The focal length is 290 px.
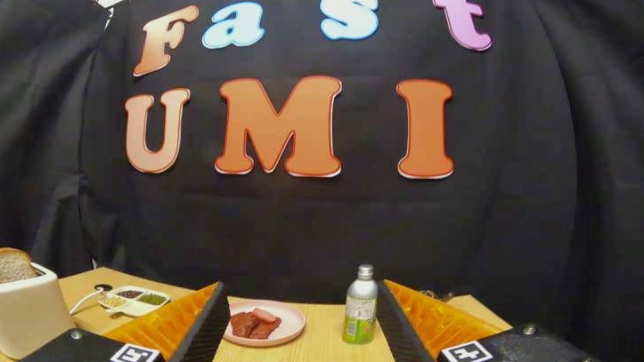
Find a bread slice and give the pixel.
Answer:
(12, 264)

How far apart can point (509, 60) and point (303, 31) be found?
2.254 ft

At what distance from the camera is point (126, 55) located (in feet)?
2.980

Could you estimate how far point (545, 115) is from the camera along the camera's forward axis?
705mm

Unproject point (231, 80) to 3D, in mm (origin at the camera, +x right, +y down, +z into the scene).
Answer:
(-283, -361, 834)

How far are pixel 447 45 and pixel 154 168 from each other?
106.2cm

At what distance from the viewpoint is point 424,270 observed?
760mm

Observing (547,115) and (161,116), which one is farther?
(161,116)

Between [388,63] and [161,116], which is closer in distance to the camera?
[388,63]

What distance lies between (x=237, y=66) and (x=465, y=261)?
972 millimetres

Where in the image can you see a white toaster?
(14, 309)

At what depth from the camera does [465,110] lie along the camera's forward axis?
0.752 metres

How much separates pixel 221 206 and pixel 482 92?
876 mm

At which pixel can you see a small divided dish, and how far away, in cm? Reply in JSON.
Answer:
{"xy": [134, 300], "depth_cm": 53.7}

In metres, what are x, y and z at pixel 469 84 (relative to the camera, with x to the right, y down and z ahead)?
(0.447, -0.321, 0.749)

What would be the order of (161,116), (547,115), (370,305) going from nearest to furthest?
(370,305) < (547,115) < (161,116)

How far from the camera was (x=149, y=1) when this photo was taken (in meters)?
0.914

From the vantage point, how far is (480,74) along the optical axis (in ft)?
2.439

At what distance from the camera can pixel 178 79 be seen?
0.865 meters

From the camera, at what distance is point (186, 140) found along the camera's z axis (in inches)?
33.49

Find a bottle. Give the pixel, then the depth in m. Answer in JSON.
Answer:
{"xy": [360, 305], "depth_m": 0.454}
